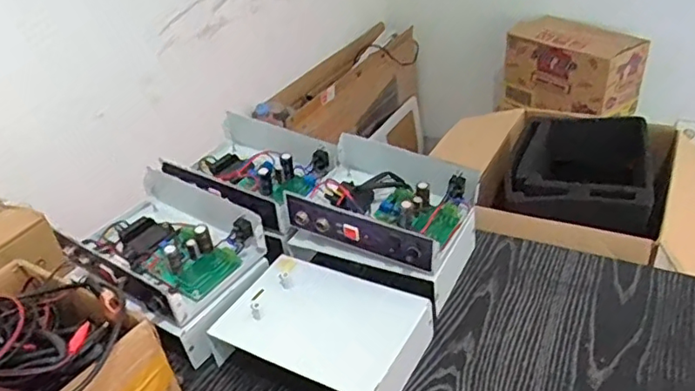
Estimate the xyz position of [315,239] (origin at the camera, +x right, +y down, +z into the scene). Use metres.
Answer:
(-0.039, 0.056, 0.719)

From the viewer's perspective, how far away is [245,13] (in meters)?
1.594

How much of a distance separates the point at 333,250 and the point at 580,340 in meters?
0.310

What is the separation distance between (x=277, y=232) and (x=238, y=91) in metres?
1.032

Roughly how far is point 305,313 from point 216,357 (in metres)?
0.113

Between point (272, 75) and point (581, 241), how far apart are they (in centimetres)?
121.7

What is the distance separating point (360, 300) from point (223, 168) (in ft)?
1.049

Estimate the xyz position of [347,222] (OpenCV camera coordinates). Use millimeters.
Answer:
(0, 32, 675)

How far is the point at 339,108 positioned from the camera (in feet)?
6.131

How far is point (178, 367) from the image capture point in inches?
25.94

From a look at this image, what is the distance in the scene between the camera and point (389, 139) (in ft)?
7.248

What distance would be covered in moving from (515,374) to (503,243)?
21.7 cm

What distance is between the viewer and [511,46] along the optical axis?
1.848 meters

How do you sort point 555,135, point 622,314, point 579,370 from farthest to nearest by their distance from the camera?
1. point 555,135
2. point 622,314
3. point 579,370

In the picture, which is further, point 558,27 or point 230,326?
point 558,27

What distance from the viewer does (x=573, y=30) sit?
1.813m

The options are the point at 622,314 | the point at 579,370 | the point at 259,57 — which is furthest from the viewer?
the point at 259,57

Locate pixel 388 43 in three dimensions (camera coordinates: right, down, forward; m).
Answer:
(0.142, -0.516, 1.954)

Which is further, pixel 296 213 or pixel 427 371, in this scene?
pixel 296 213

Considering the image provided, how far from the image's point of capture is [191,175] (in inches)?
30.78

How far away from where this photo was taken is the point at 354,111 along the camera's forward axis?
75.25 inches

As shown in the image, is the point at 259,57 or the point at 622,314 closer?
the point at 622,314

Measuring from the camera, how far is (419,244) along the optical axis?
0.635m
